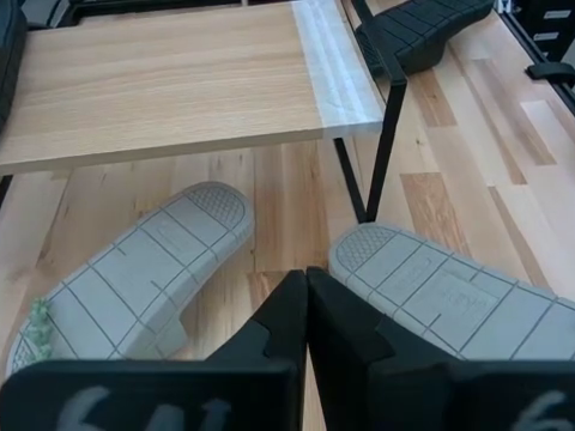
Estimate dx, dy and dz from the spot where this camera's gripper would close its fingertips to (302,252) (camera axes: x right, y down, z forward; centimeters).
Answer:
(0.8, 1.6, 27.0)

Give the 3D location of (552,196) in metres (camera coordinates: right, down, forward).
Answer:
(0.277, -0.019, 0.413)

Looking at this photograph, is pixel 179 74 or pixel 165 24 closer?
pixel 179 74

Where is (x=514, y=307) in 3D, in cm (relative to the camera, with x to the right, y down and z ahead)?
(15.9, 6.4, 27.6)

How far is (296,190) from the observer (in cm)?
43.1

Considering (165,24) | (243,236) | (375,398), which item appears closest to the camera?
(375,398)

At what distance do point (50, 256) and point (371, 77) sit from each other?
35.6 cm

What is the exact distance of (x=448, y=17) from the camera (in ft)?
1.76

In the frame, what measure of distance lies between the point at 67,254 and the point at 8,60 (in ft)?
0.61

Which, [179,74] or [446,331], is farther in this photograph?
[179,74]

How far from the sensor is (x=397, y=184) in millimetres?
432

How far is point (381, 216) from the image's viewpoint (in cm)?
40.6

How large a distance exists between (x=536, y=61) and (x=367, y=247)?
1.428 feet

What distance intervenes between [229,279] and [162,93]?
17.3 centimetres

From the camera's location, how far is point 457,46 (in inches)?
23.63

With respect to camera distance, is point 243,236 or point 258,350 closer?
point 258,350

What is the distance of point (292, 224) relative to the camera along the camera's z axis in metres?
0.40

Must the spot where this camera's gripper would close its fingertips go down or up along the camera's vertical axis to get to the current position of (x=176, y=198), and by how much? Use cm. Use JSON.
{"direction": "up", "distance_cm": 3.6}

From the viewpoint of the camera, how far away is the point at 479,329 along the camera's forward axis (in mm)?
269

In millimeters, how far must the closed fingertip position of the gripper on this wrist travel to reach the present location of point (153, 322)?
211

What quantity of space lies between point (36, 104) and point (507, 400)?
1.216 feet

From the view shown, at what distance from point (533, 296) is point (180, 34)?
37.3 centimetres

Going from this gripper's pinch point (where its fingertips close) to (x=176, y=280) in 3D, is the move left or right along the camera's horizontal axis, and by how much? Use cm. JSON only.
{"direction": "left", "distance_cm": 9.2}

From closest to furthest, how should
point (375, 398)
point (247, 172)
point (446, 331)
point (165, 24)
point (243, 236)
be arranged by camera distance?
point (375, 398)
point (446, 331)
point (243, 236)
point (165, 24)
point (247, 172)

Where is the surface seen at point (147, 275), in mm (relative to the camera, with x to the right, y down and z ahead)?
(-110, 48, 300)

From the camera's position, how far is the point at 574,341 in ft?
0.82

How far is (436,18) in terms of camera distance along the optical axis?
53.3 centimetres
